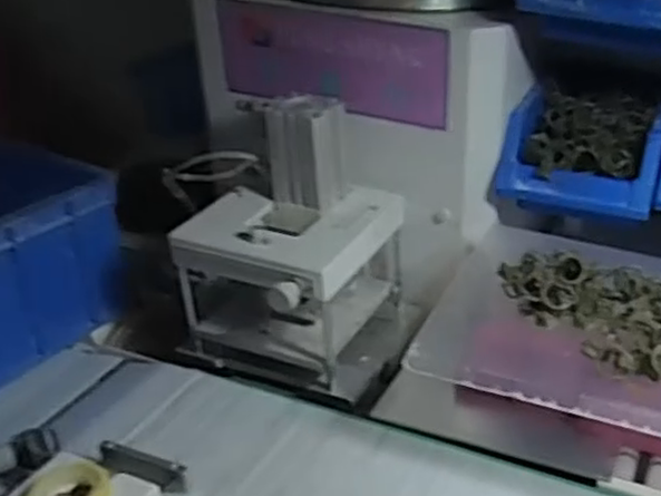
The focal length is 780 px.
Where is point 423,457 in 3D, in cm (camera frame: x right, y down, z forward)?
(6.3, 14.0, 51.5)

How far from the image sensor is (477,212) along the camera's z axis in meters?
0.62

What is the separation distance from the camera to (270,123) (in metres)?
0.59

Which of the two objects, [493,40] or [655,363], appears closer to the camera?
[655,363]

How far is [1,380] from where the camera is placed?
24.75 inches

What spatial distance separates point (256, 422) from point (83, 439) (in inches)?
4.35

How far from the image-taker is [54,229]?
622 mm

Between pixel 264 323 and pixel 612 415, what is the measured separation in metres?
0.29

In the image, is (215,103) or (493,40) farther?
(215,103)

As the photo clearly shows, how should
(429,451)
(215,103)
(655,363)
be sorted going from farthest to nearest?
(215,103)
(429,451)
(655,363)

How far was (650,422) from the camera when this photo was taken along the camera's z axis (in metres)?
0.41

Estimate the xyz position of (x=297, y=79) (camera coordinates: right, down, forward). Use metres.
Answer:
(-0.022, -0.133, 0.640)

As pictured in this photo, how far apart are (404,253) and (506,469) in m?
0.22

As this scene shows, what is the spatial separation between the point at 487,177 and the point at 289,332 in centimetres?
19.7

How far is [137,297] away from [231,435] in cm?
26.6

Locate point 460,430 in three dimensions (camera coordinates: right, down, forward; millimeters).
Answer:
(119, 164, 686)

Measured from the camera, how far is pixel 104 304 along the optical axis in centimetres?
69.2

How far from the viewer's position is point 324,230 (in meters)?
0.59

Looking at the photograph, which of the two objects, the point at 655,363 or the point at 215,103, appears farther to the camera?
the point at 215,103

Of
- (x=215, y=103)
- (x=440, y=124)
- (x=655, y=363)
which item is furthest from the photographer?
(x=215, y=103)

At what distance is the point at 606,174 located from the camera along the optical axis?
57.1cm

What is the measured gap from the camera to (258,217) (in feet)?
2.04
